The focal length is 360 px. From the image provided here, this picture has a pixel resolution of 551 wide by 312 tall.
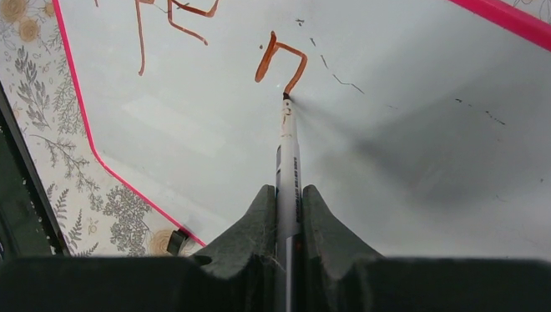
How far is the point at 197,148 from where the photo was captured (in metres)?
0.259

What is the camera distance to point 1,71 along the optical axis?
0.451 meters

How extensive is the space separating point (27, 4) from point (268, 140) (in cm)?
42.3

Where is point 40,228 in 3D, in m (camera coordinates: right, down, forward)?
(-0.270, 0.083, 0.425)

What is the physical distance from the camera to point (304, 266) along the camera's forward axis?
0.100 m

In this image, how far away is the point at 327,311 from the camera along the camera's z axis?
2.03 inches

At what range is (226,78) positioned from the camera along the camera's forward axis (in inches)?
7.90

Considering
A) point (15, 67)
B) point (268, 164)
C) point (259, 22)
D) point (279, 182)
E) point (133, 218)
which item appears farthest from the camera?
point (15, 67)

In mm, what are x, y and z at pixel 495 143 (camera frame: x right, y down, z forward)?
(86, -5, 136)

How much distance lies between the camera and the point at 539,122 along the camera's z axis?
0.122 metres

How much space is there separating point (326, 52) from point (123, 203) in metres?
0.328

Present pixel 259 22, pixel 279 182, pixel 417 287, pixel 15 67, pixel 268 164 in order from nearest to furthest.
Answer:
pixel 417 287 → pixel 279 182 → pixel 259 22 → pixel 268 164 → pixel 15 67

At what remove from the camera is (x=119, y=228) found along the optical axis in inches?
15.90

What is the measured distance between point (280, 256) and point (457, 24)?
9.8 cm

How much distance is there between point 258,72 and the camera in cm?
18.5

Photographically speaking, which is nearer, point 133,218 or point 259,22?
point 259,22

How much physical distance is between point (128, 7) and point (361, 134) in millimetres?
155

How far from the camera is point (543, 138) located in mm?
125

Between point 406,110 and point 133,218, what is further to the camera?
point 133,218

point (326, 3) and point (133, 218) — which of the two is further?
point (133, 218)

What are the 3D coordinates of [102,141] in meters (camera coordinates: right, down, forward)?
(-0.164, -0.014, 0.347)

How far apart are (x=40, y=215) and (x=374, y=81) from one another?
0.429 m

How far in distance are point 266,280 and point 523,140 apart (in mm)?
110
